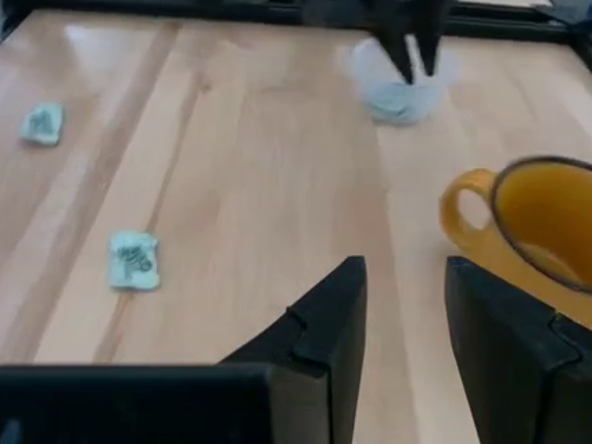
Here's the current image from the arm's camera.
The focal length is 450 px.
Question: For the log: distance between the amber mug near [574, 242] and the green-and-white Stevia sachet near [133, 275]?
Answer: Around 13 inches.

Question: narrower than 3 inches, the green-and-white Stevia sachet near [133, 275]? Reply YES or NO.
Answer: YES.

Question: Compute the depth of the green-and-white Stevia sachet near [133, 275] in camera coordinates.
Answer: Around 12 inches.

